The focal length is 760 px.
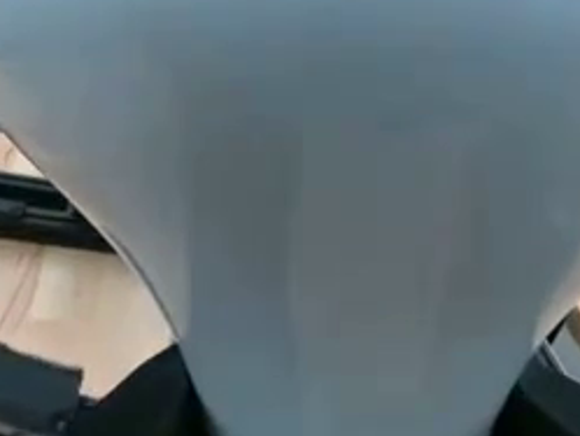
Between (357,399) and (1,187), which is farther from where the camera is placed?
(1,187)

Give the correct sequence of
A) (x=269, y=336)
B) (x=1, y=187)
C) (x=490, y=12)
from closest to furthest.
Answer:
1. (x=490, y=12)
2. (x=269, y=336)
3. (x=1, y=187)

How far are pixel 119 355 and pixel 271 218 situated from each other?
48.5cm

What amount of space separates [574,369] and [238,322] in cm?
63.7

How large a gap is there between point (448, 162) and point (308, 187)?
1.1 centimetres

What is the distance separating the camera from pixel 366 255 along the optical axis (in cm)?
6.5

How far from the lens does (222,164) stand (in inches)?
2.46

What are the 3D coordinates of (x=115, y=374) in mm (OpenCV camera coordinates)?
(-120, 107, 508)

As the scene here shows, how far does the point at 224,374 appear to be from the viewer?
7.9cm

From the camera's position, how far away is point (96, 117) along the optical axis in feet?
0.208

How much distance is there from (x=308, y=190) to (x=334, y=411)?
0.027 meters

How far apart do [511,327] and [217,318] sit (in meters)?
0.029

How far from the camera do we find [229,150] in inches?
2.42

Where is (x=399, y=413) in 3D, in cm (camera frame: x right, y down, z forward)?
(1.1, 2.0, 7.7)

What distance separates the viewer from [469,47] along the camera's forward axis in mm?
54

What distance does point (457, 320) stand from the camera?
70 millimetres

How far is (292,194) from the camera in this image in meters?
0.063

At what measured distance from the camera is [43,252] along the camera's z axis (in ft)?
1.969

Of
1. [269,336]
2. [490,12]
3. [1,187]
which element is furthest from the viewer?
[1,187]

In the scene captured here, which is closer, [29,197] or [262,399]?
[262,399]

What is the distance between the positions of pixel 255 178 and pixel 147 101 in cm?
1.1

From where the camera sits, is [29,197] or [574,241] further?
[29,197]

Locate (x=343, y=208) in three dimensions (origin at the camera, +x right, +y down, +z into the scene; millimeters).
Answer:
(4, -1, 63)
